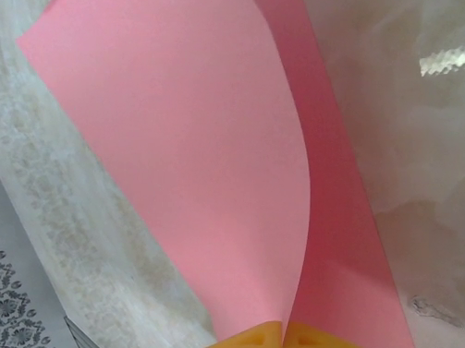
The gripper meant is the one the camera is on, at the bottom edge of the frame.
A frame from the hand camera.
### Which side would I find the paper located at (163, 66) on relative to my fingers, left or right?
left

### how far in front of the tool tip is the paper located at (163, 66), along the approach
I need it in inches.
2.9

